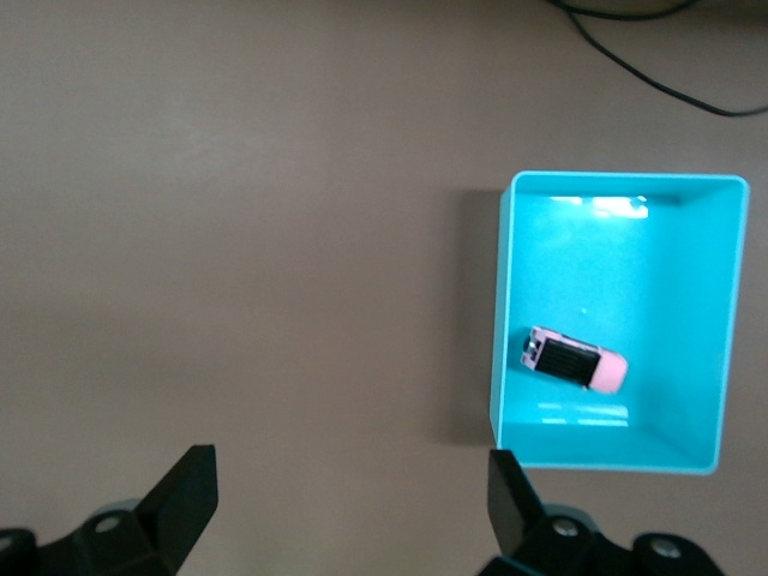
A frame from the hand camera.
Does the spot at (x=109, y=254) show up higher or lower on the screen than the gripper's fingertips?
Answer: Higher.
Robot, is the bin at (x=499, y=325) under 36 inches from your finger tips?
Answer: Yes.
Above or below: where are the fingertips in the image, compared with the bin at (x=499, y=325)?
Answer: Below.
